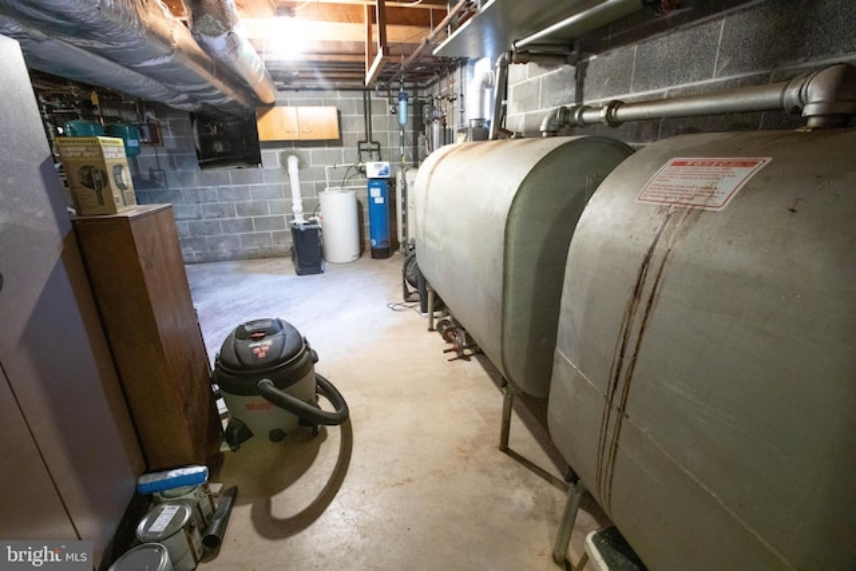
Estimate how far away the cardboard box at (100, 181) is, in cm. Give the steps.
Endpoints: (56, 138), (135, 206)
Actual span ~ 33.2 cm
Apparent span = sqrt((135 - 56)**2 + (206 - 138)**2) = 104 px
Focal length ~ 390 px
Depth = focal length * actual span / apparent span = 390 * 33.2 / 104 = 124.5 cm
